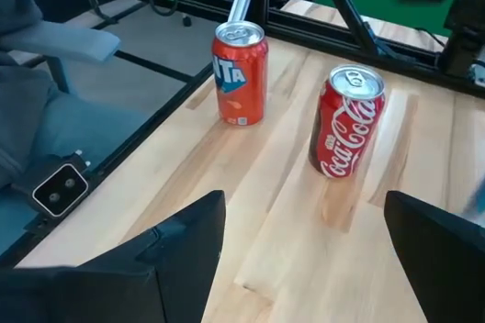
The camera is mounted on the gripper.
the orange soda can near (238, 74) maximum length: 12.5 cm.
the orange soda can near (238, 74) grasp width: 6.0 cm.
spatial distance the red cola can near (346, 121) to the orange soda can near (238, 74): 13.7 cm.
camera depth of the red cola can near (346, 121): 28.8 cm.
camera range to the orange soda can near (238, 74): 33.9 cm.
